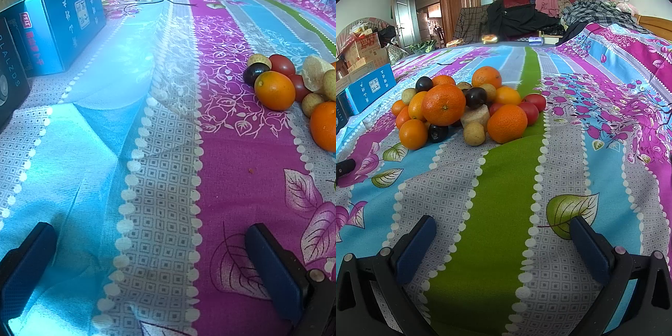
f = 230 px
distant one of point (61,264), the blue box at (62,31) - The blue box at (62,31).
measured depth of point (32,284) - 68 mm.
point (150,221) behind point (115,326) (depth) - 29 mm.
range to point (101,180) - 108 mm.
